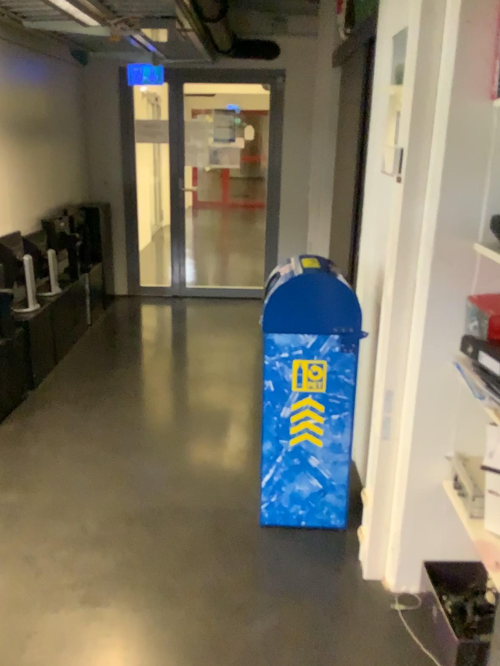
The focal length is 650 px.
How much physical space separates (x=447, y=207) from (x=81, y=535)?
6.07 ft

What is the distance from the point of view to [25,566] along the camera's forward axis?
2.41 m

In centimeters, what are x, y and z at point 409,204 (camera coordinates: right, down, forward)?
(52, -42, 215)

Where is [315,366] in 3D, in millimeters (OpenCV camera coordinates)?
(249, 128, 2486)

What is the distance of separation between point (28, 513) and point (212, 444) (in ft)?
3.34

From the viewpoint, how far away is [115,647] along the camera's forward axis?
6.71 feet

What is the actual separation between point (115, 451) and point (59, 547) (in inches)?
32.4

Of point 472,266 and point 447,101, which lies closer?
point 447,101

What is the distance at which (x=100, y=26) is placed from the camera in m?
3.37

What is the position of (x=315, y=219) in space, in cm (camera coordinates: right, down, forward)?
(50, -86, 501)

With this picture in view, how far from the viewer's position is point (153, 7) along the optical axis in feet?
9.86

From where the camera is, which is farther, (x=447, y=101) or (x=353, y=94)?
(x=353, y=94)

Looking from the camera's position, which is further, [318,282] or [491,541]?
[318,282]

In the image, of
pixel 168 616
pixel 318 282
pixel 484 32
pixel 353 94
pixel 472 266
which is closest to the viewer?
pixel 484 32

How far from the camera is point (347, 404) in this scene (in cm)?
255

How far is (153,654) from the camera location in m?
2.03

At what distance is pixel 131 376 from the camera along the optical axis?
433 cm

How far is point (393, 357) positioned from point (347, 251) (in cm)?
219

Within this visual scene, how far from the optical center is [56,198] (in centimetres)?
496

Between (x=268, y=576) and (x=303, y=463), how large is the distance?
45 centimetres

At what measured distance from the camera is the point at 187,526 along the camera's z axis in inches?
106

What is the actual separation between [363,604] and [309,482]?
1.71 feet

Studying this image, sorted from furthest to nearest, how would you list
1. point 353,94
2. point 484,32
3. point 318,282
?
point 353,94, point 318,282, point 484,32
